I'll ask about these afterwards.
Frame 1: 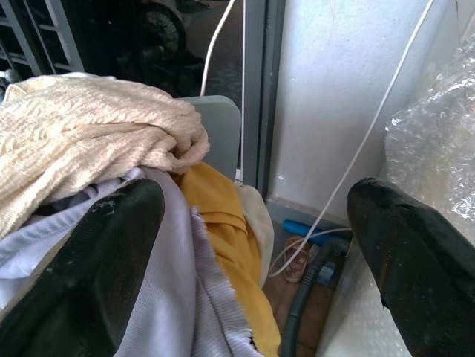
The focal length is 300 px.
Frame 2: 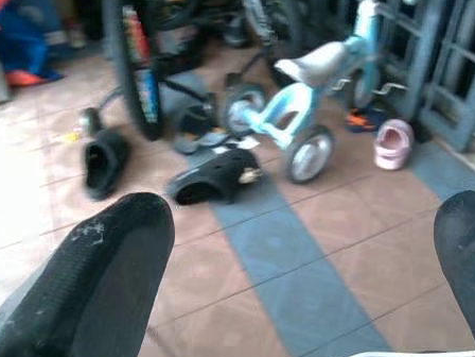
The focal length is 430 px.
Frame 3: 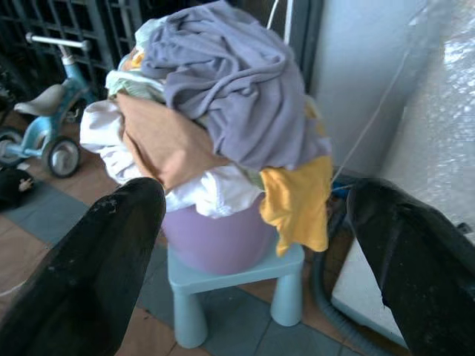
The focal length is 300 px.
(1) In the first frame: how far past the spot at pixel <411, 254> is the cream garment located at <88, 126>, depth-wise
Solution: It's 4.7 inches farther away.
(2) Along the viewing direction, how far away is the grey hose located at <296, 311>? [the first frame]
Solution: 33.0 inches, roughly.
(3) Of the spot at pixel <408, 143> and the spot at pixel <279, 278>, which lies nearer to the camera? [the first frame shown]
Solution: The nearer one is the spot at pixel <408, 143>.
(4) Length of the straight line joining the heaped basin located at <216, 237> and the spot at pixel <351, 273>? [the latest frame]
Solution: Looks like 16.5 inches.
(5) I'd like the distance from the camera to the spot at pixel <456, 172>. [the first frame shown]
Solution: I'd say 7.9 inches.
